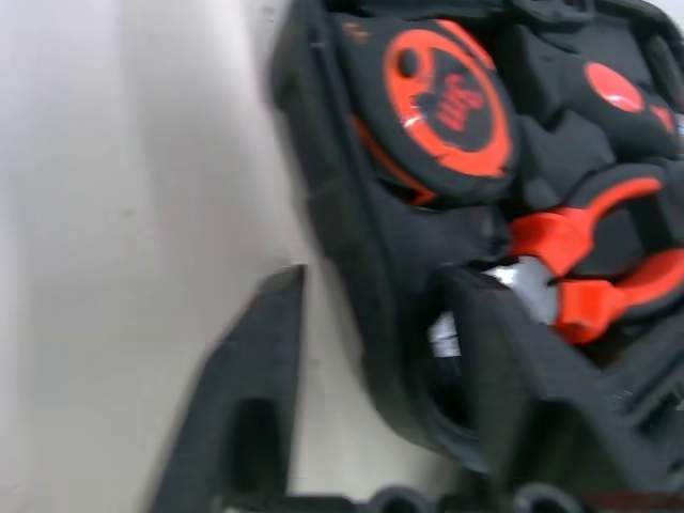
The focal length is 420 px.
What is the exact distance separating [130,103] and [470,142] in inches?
3.53

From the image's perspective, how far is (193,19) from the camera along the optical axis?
0.115m

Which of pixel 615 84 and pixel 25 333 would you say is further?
pixel 615 84

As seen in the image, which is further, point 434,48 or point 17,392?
point 434,48

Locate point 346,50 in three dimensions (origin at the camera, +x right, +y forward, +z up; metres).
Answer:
(0.001, 0.105, 0.052)

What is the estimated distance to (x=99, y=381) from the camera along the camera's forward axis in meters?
0.088

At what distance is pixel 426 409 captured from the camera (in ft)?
0.318

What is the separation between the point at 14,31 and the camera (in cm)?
9.5

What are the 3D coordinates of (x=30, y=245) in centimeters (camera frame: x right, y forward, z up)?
(-6.6, 8.8, 0.3)

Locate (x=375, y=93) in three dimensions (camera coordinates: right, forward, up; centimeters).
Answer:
(0.8, 10.5, 4.1)

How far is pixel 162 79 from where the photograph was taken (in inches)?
4.27

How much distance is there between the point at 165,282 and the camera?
3.87 inches

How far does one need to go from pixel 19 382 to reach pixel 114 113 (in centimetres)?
6.3

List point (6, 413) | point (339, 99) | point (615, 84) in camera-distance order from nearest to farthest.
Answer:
point (6, 413) → point (339, 99) → point (615, 84)

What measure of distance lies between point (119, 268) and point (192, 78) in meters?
0.055

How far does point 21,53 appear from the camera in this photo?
95 mm

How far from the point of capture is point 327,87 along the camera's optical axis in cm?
10.3

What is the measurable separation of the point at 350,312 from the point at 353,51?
2.64 inches

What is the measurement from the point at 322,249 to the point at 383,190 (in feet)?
0.081

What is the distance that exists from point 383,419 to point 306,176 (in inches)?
2.72

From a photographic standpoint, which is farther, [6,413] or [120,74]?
[120,74]

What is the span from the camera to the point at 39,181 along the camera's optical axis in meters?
0.091

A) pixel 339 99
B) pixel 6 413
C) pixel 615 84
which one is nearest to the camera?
pixel 6 413
